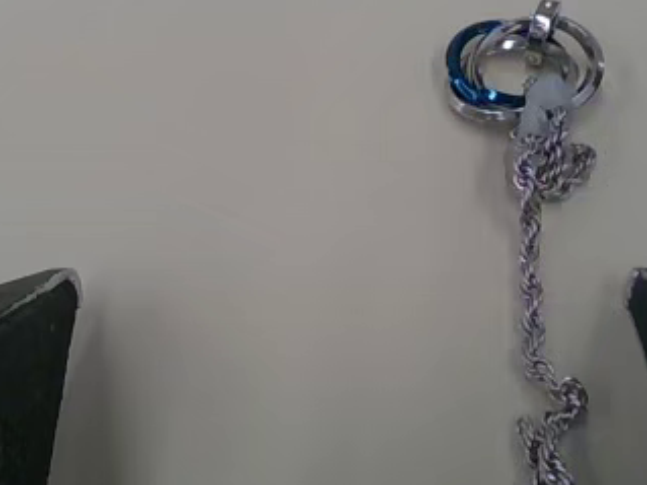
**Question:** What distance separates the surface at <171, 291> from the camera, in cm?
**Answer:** 10.6 cm.

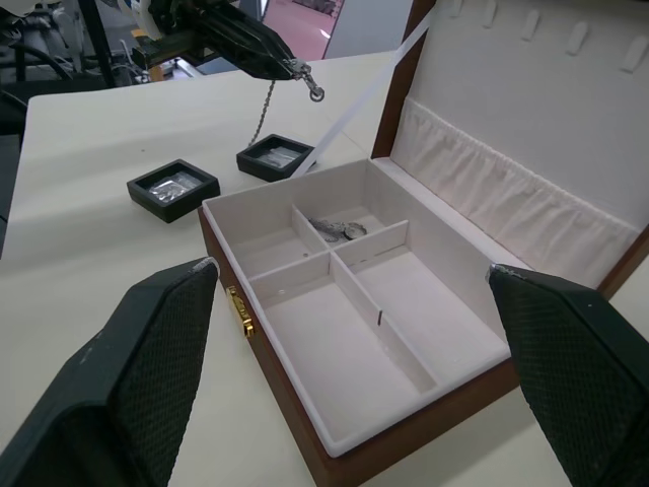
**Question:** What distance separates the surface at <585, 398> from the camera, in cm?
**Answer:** 6.8 cm.

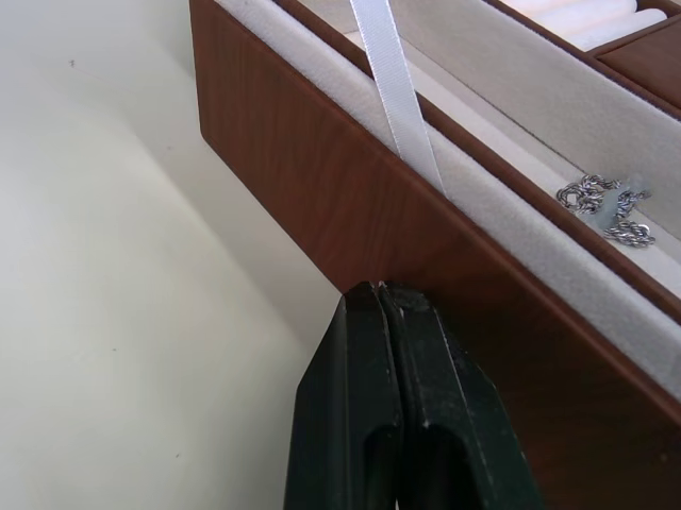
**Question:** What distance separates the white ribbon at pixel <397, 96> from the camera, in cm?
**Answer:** 7.5 cm.

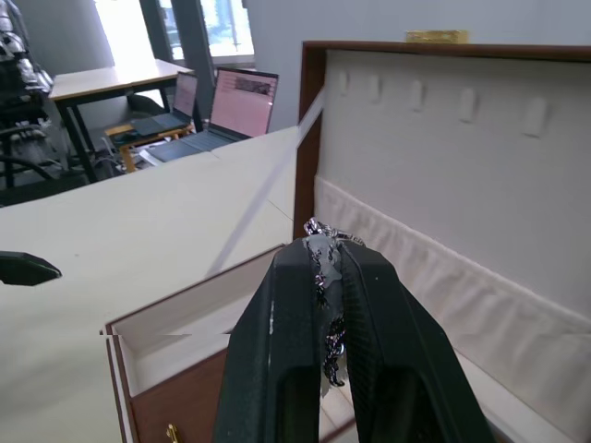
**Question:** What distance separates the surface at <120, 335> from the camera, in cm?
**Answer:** 26.3 cm.

